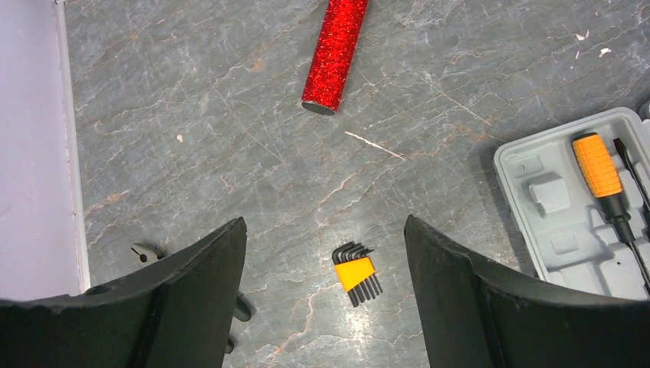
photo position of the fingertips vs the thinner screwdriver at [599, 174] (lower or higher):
lower
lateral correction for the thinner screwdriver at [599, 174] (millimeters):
232 to the right
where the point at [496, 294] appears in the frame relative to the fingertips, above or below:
below
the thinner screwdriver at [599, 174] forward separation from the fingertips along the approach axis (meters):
0.10
